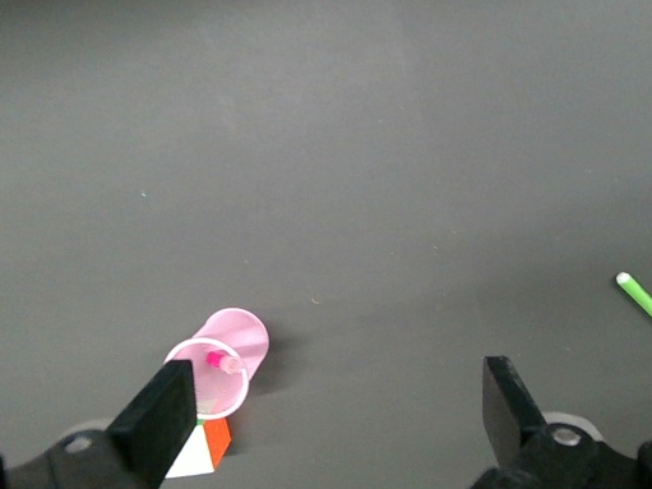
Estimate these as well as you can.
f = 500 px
Sideways distance, fingertips to the pink cup at (235, 336) (cm)? No need to be exact. Use signs: + is right. -> -14
How far must you still advance to be level with the pink cup at (235, 336) (cm)? No need to be exact. -> 39
